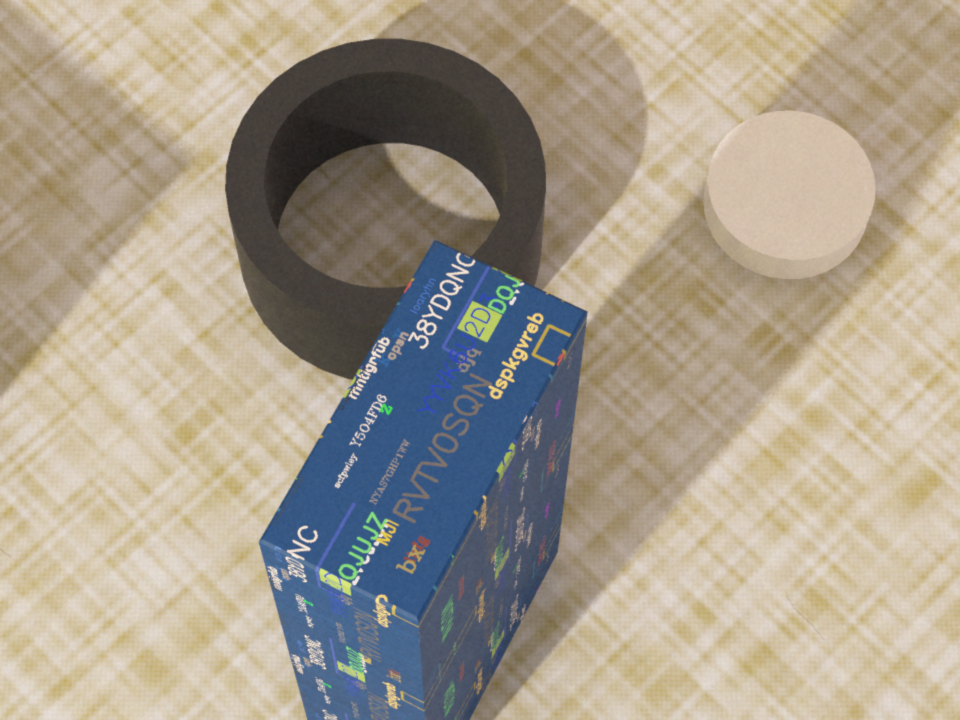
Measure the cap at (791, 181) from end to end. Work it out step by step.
Real span: about 5.7 cm
Endpoints: (764, 274), (812, 114)
Span in the image = sqrt((812 - 764)^2 + (274 - 114)^2) = 167 px
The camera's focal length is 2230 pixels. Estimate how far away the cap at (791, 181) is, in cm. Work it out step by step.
Distance from the camera = focal length * real span / span in the image = 2230 * 5.7 / 167 = 76.1 cm
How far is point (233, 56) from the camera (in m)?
0.766
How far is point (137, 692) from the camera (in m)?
0.679
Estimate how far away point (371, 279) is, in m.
0.734
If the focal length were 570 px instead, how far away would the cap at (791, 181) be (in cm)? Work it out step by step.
Distance from the camera = focal length * real span / span in the image = 570 * 5.7 / 167 = 19.5 cm
